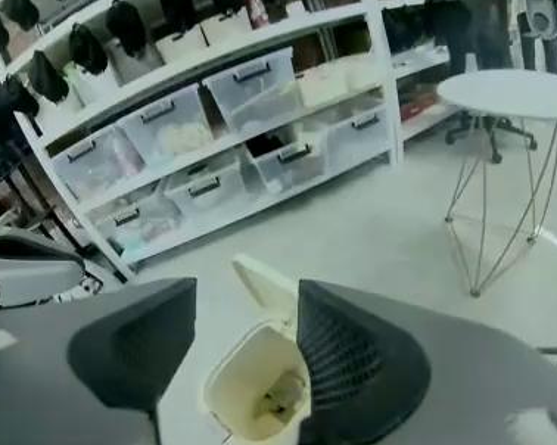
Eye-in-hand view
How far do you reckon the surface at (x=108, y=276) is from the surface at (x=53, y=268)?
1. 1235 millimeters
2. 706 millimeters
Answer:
1
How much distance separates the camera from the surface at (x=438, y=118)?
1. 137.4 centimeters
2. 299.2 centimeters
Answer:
1
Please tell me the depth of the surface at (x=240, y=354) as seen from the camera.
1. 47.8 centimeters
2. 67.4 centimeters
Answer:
1
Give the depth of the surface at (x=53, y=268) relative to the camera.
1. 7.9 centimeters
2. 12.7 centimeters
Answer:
2
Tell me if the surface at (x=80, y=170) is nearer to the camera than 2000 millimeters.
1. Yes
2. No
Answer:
1
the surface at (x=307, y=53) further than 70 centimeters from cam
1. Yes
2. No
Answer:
1
